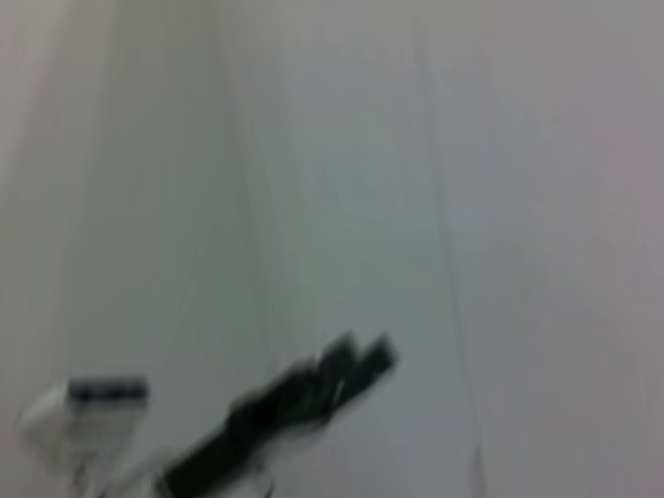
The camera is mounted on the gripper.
<question>In terms of distance from the camera, does point (x=4, y=367) exceed point (x=438, y=137)?
Options: Yes | No</question>
<answer>Yes</answer>
<question>How far off is point (x=659, y=407) from whoever took this picture?
Options: 46.3 centimetres | 32.3 centimetres</question>
<answer>46.3 centimetres</answer>
<question>How far from the camera would you say point (x=453, y=307) is?
Options: 53.3 centimetres | 139.1 centimetres | 33.0 centimetres | 86.1 centimetres</question>
<answer>53.3 centimetres</answer>
<question>Which is closest to the camera between point (x=524, y=318) and point (x=78, y=185)?
Options: point (x=78, y=185) | point (x=524, y=318)</question>
<answer>point (x=524, y=318)</answer>
<question>Estimate depth: point (x=454, y=161).
Options: 14.2 centimetres | 21.9 centimetres | 52.0 centimetres | 33.8 centimetres</question>
<answer>52.0 centimetres</answer>
